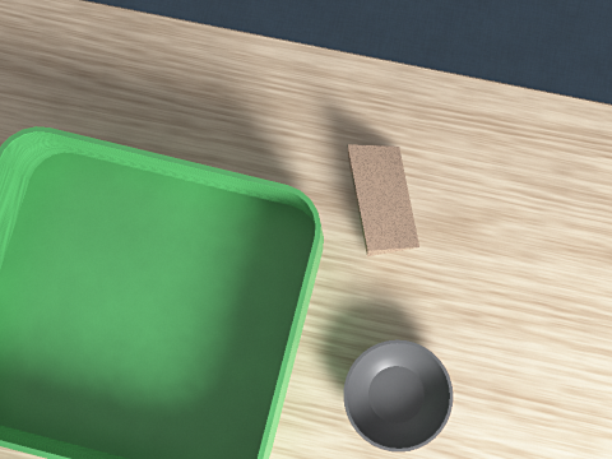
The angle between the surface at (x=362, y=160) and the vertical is 53°.
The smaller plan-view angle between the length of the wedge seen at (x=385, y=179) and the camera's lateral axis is 80°.
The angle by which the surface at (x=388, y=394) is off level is 0°.
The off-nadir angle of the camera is 11°.
